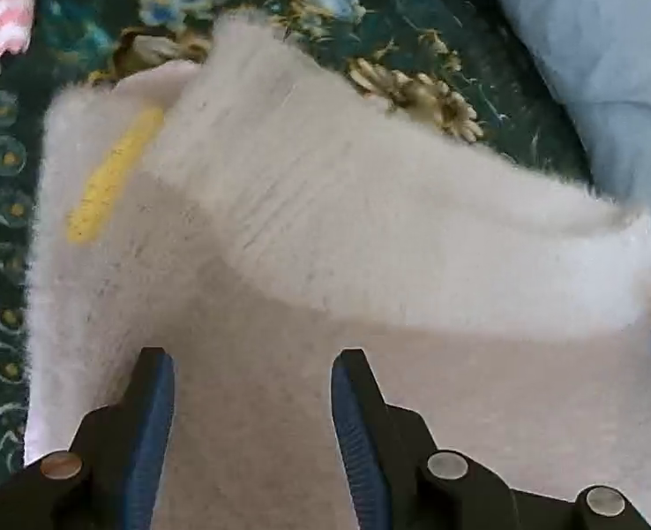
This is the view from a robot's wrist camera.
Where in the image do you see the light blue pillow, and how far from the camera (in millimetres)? (630, 7), 491 millimetres
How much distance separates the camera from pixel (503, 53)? 629 millimetres
